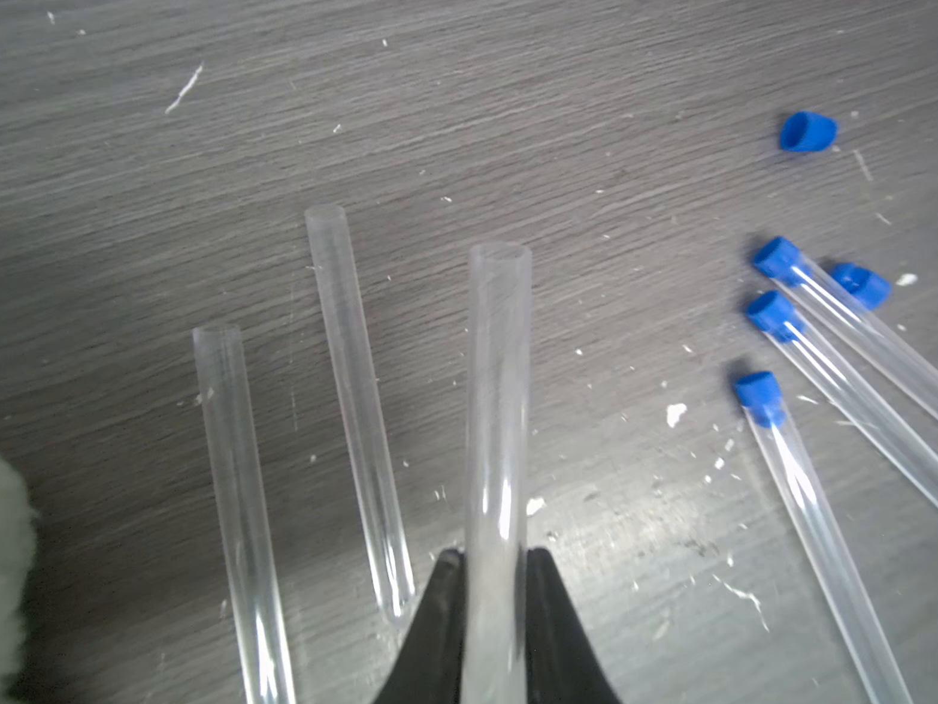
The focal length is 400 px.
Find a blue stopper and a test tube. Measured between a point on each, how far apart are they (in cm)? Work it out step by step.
Blue stopper: pixel (810, 131), depth: about 18.4 cm
Test tube: pixel (227, 408), depth: about 15.4 cm
Offset across the image: about 27.3 cm
Depth offset = 18.4 - 15.4 = 3.0 cm
Distance = sqrt(offset across the image^2 + depth offset^2) = sqrt(27.3^2 + 3.0^2) = 27.5 cm
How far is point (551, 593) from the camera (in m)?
0.08
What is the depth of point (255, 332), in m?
0.16
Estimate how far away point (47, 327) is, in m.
0.15
